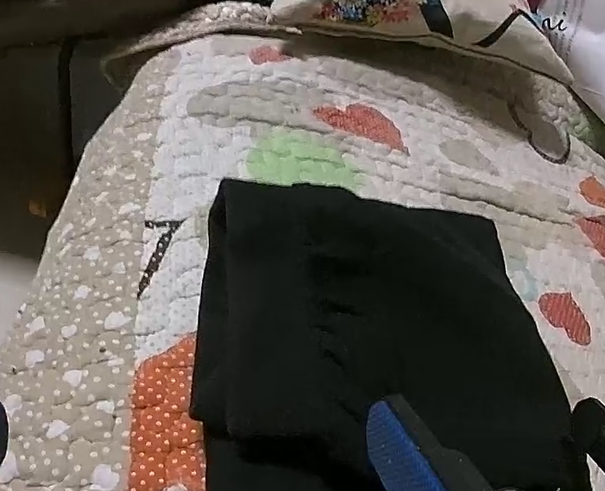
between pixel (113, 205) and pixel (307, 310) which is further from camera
Pixel (113, 205)

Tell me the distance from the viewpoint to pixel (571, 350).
35.1 cm

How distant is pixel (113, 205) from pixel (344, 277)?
17.5 cm

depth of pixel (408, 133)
48.8 cm

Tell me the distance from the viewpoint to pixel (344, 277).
23.3 cm

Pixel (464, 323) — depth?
24.0 cm

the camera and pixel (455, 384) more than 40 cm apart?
No

